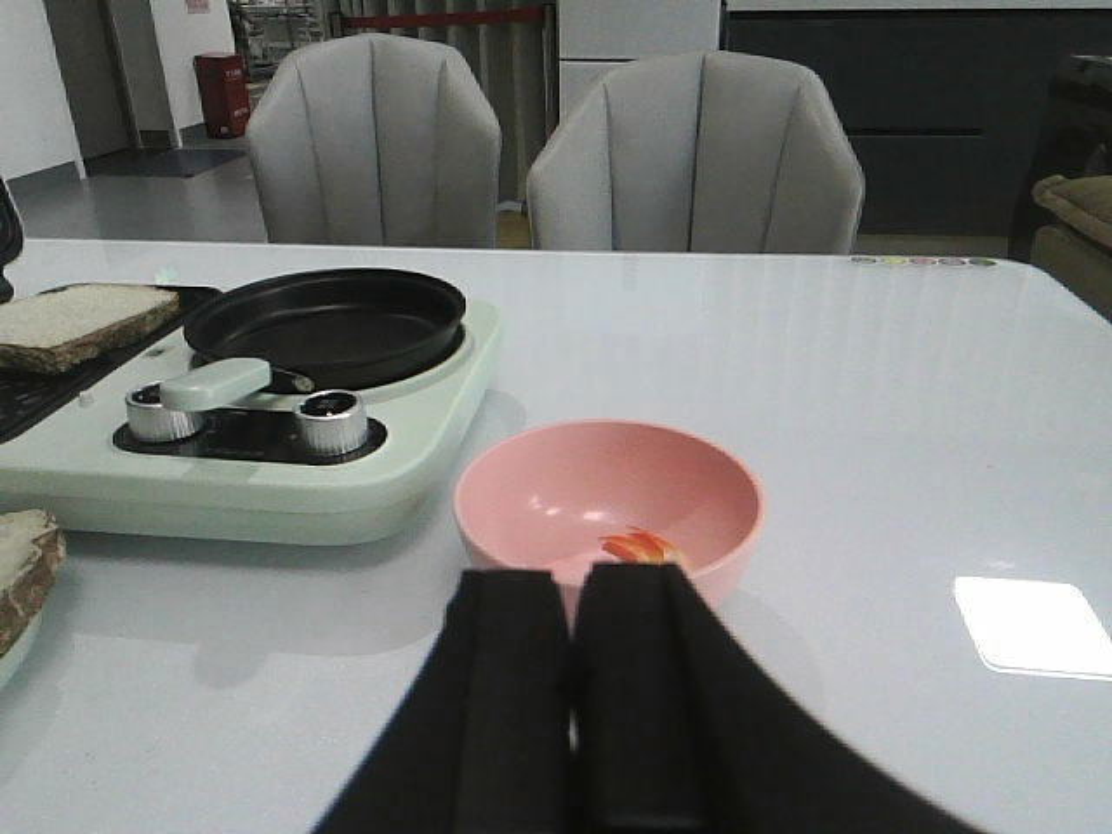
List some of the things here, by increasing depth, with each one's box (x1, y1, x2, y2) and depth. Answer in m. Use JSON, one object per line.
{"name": "orange food piece", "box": [599, 526, 686, 565], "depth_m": 0.404}
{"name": "pink bowl", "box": [455, 420, 763, 617], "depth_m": 0.417}
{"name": "bread slice", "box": [0, 283, 181, 375], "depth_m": 0.513}
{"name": "black frying pan", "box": [184, 268, 466, 393], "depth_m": 0.558}
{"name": "gray chair", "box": [526, 52, 864, 254], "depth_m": 1.282}
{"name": "brown cushion", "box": [1032, 175, 1112, 247], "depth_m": 1.396}
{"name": "gray chair", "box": [247, 33, 500, 247], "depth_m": 1.739}

